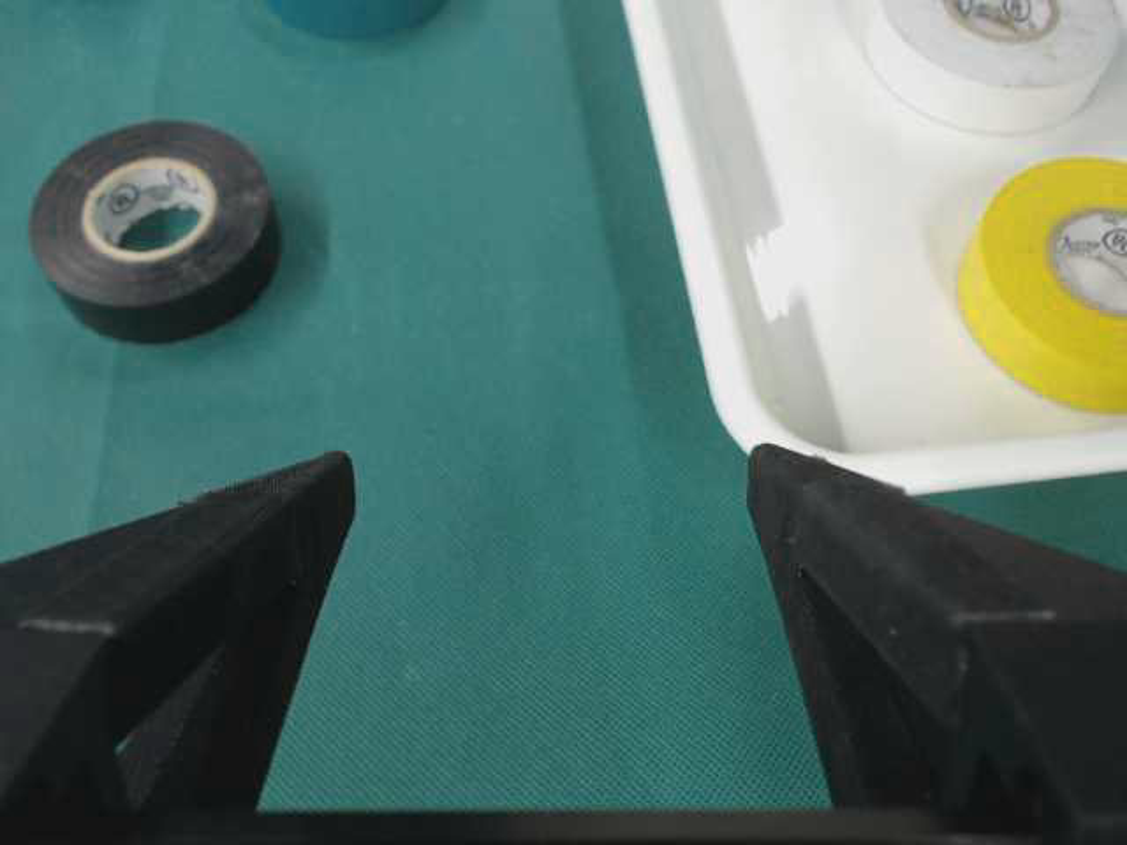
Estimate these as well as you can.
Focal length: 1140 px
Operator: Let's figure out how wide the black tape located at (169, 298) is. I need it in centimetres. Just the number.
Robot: 6.3
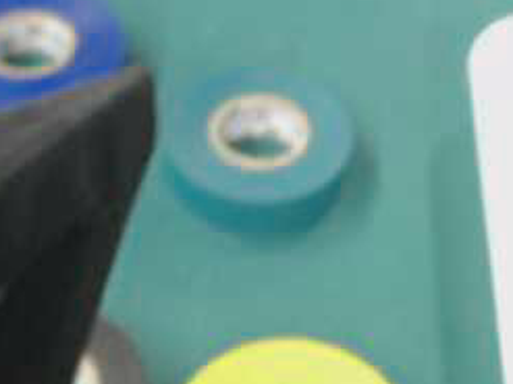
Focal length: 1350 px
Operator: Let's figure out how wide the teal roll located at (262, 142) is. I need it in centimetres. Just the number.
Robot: 6.8
